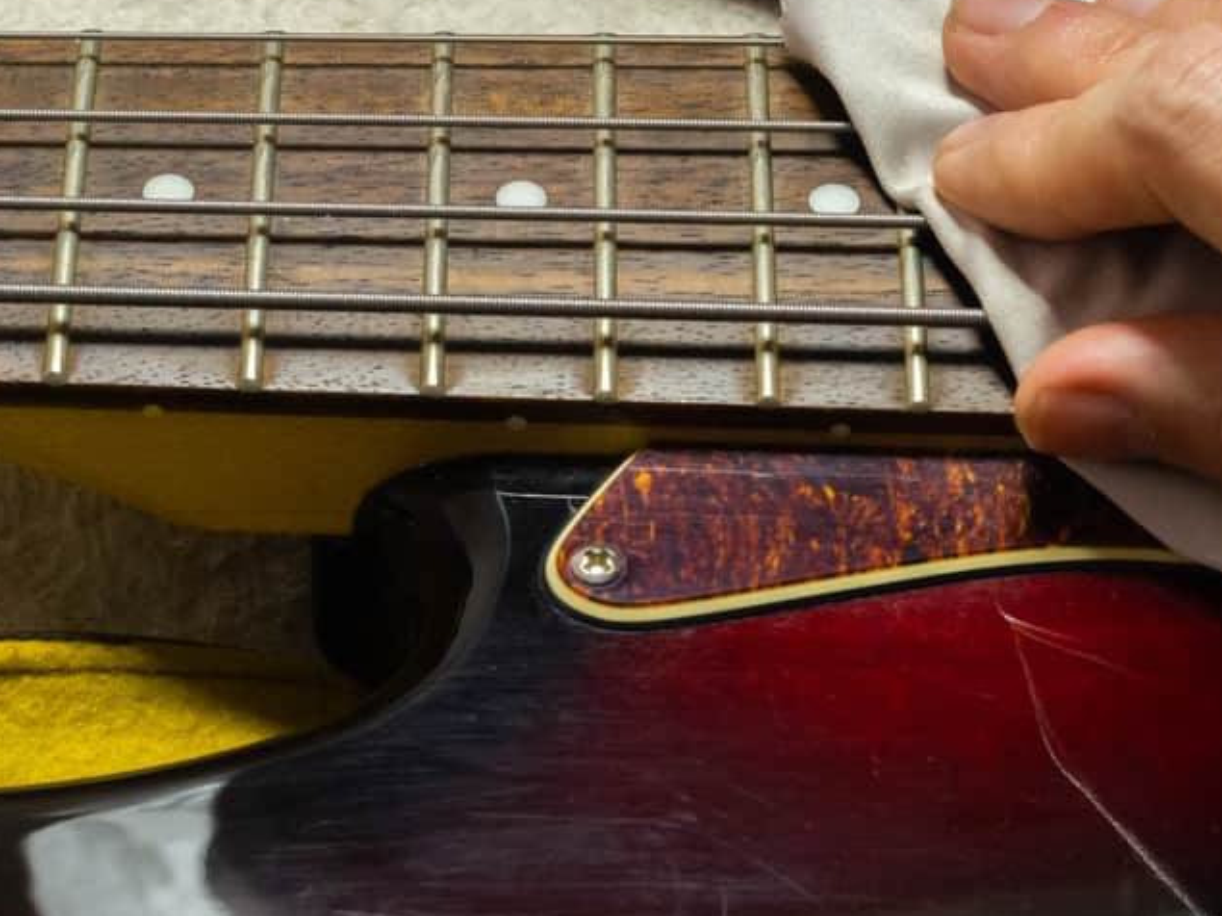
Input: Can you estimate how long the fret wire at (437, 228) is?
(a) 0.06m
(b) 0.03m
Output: a
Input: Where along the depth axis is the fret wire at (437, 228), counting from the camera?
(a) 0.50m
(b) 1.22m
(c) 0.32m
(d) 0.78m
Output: a
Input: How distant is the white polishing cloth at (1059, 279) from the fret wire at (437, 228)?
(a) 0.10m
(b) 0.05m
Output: a
